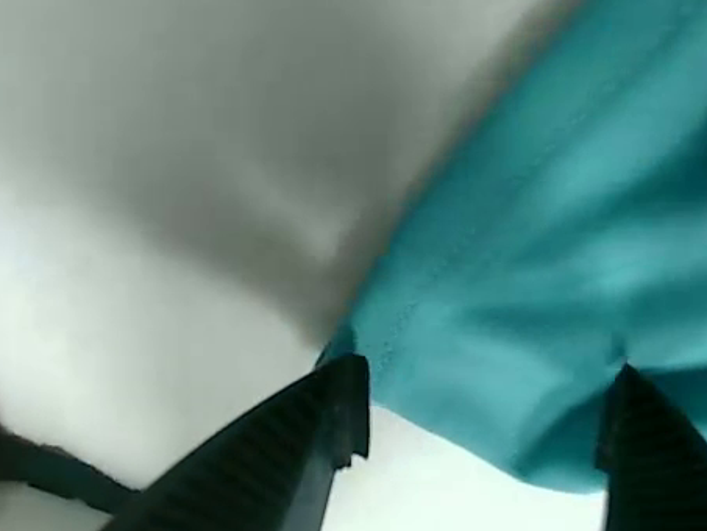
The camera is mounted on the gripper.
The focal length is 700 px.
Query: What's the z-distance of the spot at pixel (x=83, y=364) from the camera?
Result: The distance from the camera to the spot at pixel (x=83, y=364) is 14.9 cm.
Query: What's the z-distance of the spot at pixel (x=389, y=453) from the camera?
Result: The distance from the camera to the spot at pixel (x=389, y=453) is 14.8 cm.
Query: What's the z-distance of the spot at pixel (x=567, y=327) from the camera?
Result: The distance from the camera to the spot at pixel (x=567, y=327) is 11.9 cm.
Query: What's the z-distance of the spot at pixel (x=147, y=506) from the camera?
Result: The distance from the camera to the spot at pixel (x=147, y=506) is 9.4 cm.
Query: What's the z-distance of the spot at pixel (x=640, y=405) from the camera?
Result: The distance from the camera to the spot at pixel (x=640, y=405) is 11.2 cm.
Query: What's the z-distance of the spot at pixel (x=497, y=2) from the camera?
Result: The distance from the camera to the spot at pixel (x=497, y=2) is 9.7 cm.
